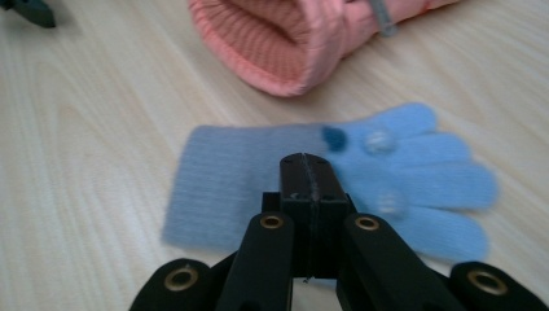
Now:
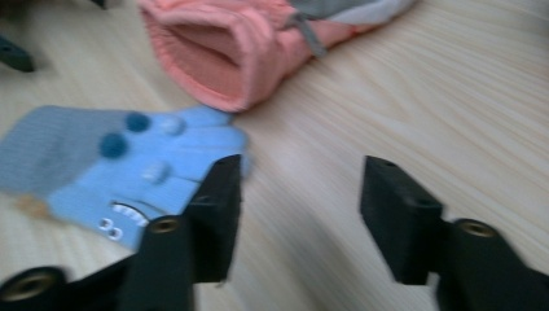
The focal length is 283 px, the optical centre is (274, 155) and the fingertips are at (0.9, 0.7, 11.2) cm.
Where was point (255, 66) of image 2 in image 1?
[320, 45]
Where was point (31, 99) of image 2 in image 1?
[54, 60]
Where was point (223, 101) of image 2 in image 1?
[272, 83]
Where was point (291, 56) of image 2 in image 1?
[356, 34]
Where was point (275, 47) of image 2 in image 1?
[342, 22]
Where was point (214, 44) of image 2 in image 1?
[267, 13]
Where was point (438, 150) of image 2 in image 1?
[516, 161]
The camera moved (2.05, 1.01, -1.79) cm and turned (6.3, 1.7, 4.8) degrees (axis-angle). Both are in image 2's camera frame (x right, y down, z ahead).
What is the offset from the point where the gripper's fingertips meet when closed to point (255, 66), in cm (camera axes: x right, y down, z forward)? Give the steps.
Match in image 1: (320, 45)
Lens distortion: small
Corrected for the turn = (320, 45) rotated by (-6.3, -1.7, -4.8) degrees = (302, 77)
Disparity in x = 302 − 255 = 47 px
Pixels from centre = 302 − 274 = 28 px
Depth = (focal length × move right − pixels from centre × move ahead) / disparity = (283 × 2.05 − 28 × (-1.79)) / 47 = (580.15 − (-50.12)) / 47 = 630.27 / 47 = 13.4 cm
Right of the camera = (x − centre x) × depth / focal length = (255 − 274) × 13.4 / 283 = -0.9 cm
Down from the camera = (y − centre y) × depth / focal length = (66 − 155) × 13.4 / 283 = -4.2 cm
Offset = (right, down, depth) − fingertips = (-0.9, -4.2, 13.4) − (0.9, 0.7, 11.2) = (-1.8, -4.9, 2.2) cm
Between the fingers? no
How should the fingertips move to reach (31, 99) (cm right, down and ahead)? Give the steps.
Match in image 1: (54, 60)
Lens distortion: small
Corrected for the turn = (54, 60) rotated by (-6.3, -1.7, -4.8) degrees = (40, 110)
Disparity in y = 110 − 99 = 11 px
Pixels from centre = 110 − 155 = -45 px
Depth = (focal length × move down − pixels from centre × move ahead) / disparity = (283 × 1.01 − (-45) × (-1.79)) / 11 = (285.83 − 80.55) / 11 = 205.28 / 11 = 18.7 cm
Right of the camera ≈ -16.2 cm
Down from the camera ≈ -3.8 cm
Offset = (right, down, depth) − fingertips = (-16.2, -3.8, 18.7) − (0.9, 0.7, 11.2) = (-17.1, -4.5, 7.5) cm
Between the fingers? no
